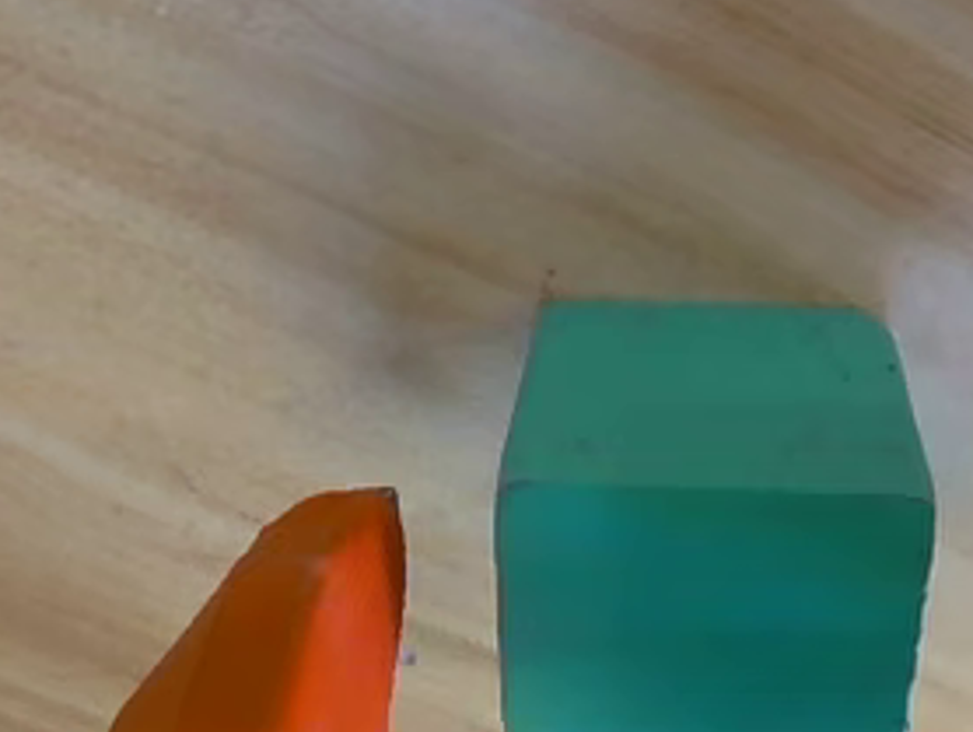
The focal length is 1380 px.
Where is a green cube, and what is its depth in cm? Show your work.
Location: (719, 478)
Opposite edges: (497, 554), (928, 562)
Span in pixels = sqrt((928 - 497)**2 + (562 - 554)**2) = 431 px
True span ~ 4.0 cm
Distance = focal length * true span / span in pixels = 1380 * 4.0 / 431 = 12.8 cm
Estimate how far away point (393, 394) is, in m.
0.166
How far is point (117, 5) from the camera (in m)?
0.143
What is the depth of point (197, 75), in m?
0.147
